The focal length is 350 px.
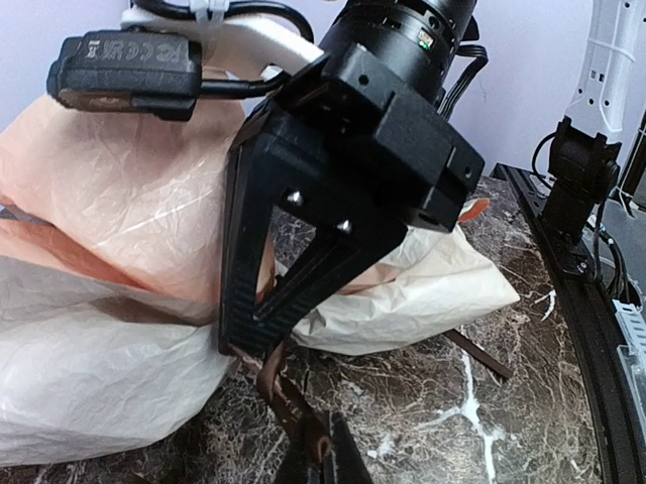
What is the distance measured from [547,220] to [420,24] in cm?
37.6

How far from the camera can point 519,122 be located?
516mm

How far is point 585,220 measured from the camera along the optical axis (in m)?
0.341

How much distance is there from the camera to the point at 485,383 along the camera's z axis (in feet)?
0.711

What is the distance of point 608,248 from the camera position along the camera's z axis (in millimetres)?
348

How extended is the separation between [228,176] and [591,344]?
334 mm

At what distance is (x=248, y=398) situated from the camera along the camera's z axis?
0.203 meters

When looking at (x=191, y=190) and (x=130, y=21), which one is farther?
(x=191, y=190)

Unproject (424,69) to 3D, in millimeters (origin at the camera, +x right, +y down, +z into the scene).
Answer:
(41, -65, 113)

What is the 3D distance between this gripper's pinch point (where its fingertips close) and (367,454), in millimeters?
114

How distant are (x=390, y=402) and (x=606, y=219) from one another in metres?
0.520

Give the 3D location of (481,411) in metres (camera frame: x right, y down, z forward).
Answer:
(0.114, 0.115, 0.198)

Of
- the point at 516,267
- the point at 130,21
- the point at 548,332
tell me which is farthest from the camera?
the point at 516,267

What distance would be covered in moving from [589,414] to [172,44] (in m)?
0.337

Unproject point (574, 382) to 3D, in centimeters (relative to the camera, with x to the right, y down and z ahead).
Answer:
(21.2, 11.4, 21.1)

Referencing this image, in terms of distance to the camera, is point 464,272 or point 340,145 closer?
point 340,145

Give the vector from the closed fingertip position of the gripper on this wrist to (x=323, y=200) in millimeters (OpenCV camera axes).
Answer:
(1, -68, 21)

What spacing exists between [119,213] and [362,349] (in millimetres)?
149

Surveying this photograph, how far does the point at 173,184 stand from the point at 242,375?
0.145 m

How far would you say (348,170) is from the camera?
11.4cm

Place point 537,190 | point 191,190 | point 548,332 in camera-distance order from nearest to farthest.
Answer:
1. point 191,190
2. point 548,332
3. point 537,190

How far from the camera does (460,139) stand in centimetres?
9.6

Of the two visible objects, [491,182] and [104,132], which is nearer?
[104,132]

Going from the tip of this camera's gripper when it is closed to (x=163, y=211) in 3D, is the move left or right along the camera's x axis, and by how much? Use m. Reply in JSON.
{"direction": "left", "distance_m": 0.058}

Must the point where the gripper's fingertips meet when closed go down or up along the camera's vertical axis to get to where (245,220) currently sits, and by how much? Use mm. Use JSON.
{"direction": "up", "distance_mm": 61}

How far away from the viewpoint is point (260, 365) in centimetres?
12.9

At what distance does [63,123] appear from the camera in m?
0.096
